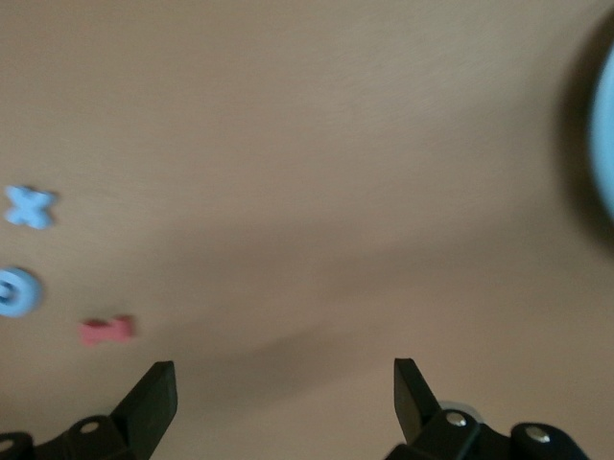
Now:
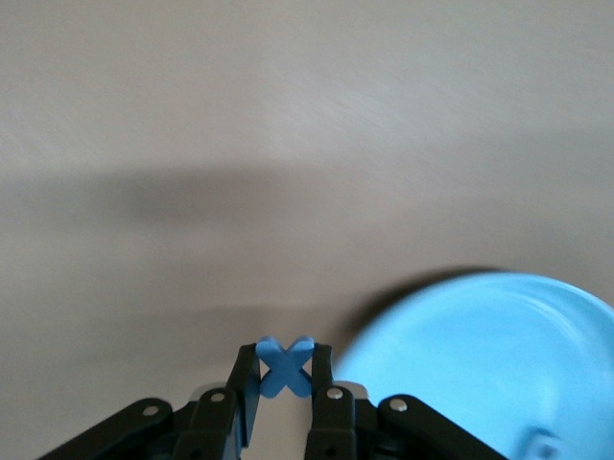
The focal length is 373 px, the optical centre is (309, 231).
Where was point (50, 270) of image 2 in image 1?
[313, 78]
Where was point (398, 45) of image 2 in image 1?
out of view
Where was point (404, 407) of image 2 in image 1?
on the gripper
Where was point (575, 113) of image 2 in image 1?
out of view
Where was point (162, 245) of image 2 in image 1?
[404, 26]
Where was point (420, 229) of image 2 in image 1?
out of view
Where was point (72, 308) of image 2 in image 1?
[337, 109]
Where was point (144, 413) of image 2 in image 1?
on the gripper
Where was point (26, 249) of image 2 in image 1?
[291, 64]
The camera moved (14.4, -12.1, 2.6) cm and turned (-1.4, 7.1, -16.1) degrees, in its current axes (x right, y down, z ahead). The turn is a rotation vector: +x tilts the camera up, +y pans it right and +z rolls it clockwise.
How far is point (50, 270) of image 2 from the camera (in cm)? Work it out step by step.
Match in image 1: (313, 78)
Lens distortion: small
Without the rotation = (313, 78) rotated by (1.4, -7.1, 16.1) degrees = (311, 68)
Parallax in x = 311 − 50 = 261 px
Pixels from centre = 311 − 309 = 2 px
Depth = (focal length × move right − pixels from centre × move ahead) ÷ parallax = (373 × 14.4 − 2 × 2.6) ÷ 261 = (5371.2 − 5.2) ÷ 261 = 5366 ÷ 261 = 20.6 cm
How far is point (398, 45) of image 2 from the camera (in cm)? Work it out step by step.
Match in image 1: out of view, so can't triangulate
Estimated depth ≈ 19.0 cm
